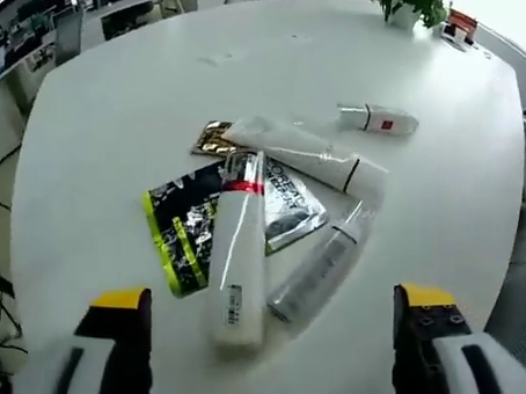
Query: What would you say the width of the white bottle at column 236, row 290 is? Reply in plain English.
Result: A grasp on the white bottle at column 236, row 290 requires a jaw opening of about 1.5 inches.
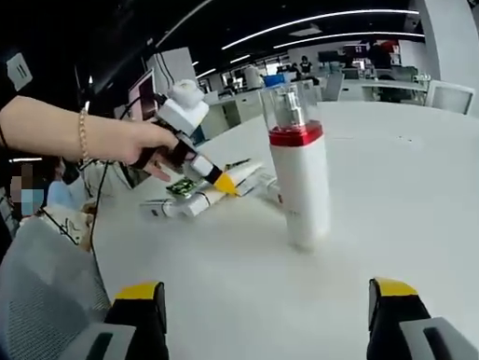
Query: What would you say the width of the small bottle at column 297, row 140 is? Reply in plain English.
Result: A grasp on the small bottle at column 297, row 140 requires a jaw opening of about 1.7 inches.
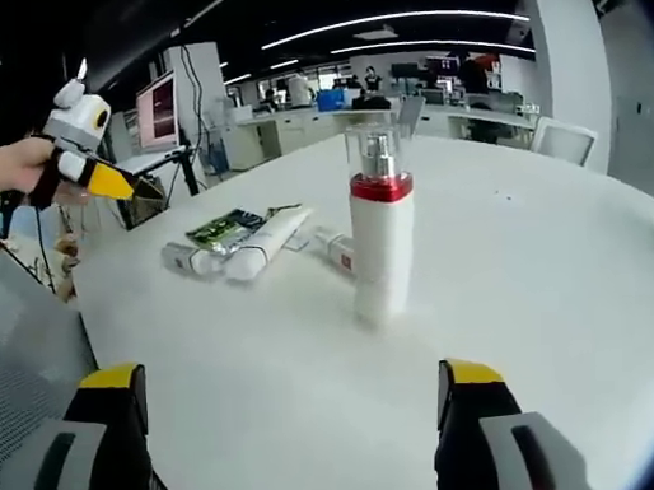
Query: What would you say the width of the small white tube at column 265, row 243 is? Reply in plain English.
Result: A grasp on the small white tube at column 265, row 243 requires a jaw opening of about 1.6 inches.
